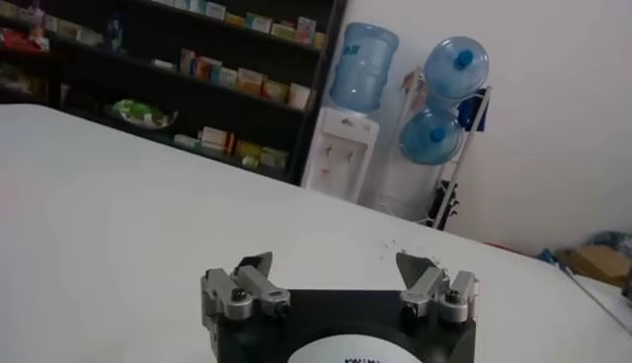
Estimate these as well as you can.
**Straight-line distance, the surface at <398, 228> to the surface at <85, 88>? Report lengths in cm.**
228.4 cm.

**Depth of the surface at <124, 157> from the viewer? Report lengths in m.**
0.597 m.

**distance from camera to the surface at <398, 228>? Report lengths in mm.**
624 mm.

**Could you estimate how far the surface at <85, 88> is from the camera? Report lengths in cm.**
204.6 cm.

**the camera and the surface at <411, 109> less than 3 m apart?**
Yes.

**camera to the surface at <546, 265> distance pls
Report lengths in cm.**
64.0 cm.

